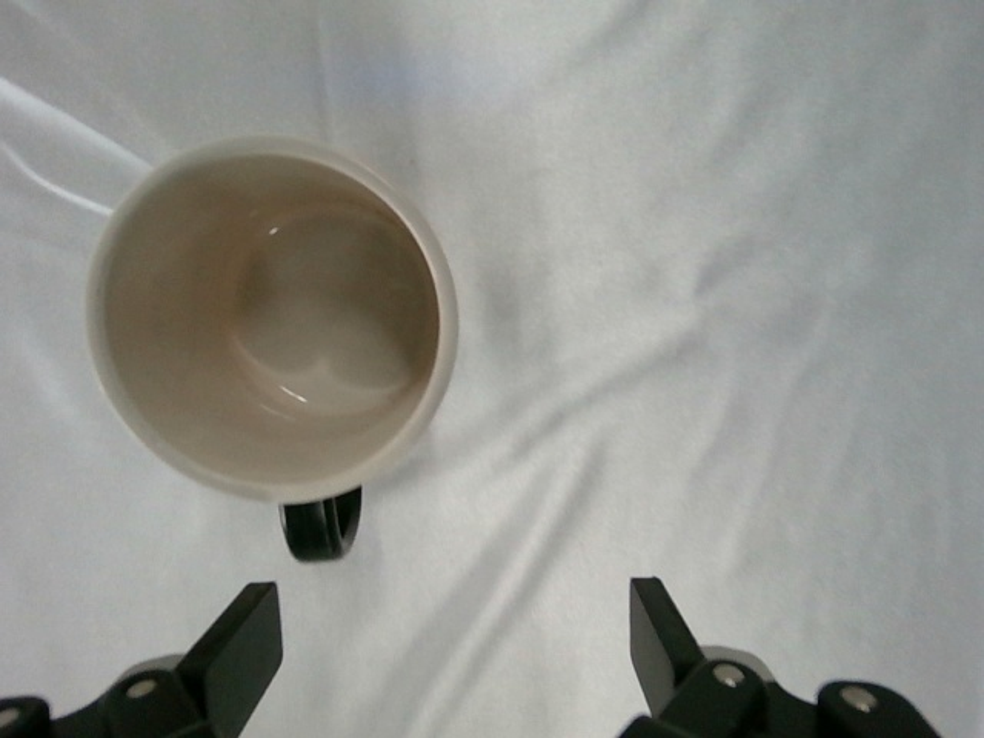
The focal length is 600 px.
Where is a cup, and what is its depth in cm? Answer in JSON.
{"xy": [274, 311], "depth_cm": 22.0}
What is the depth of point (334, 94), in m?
0.218
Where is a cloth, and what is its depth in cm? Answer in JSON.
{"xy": [704, 214], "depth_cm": 24.1}
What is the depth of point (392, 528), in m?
0.246
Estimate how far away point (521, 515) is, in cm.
25.0
